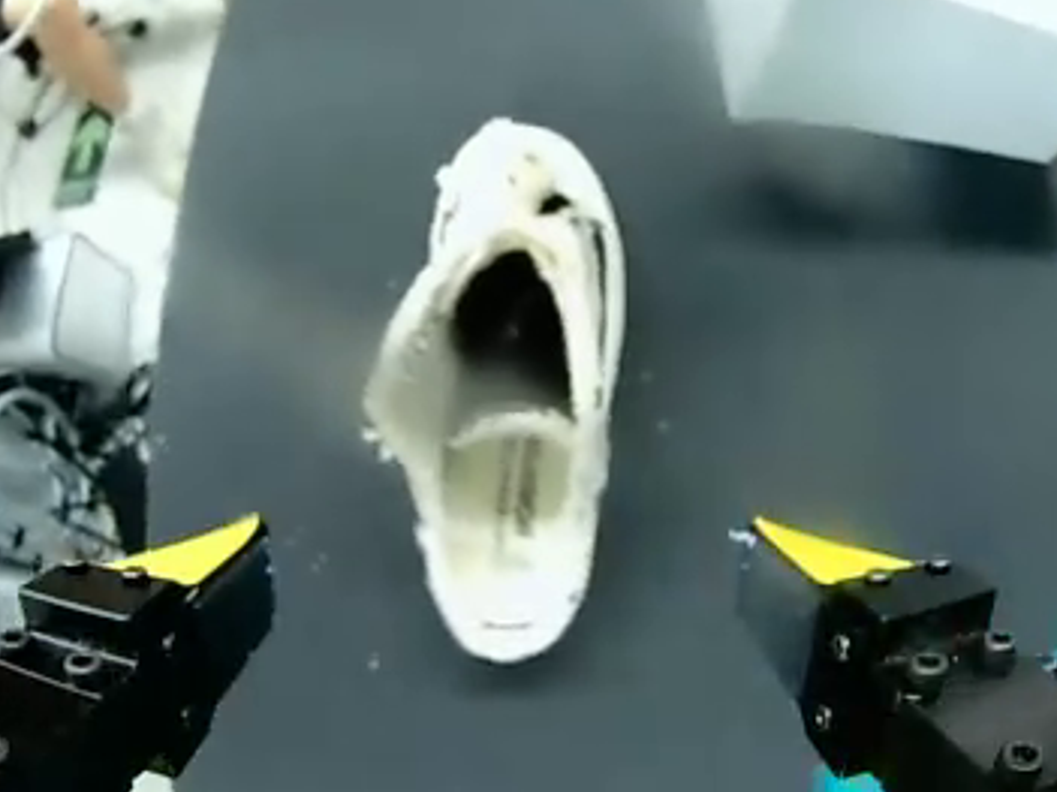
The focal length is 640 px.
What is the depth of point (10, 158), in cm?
127.5
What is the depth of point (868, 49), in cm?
29.5
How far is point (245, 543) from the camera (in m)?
0.093
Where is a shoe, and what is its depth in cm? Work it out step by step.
Pixel: (489, 396)
Endpoints: (371, 376), (610, 403)
Apparent size = √((610 - 371)² + (403 - 376)²) = 241 px
Real size ≈ 9.2 cm
Distance = focal length · real size / apparent size = 640 · 9.2 / 241 = 24.4 cm
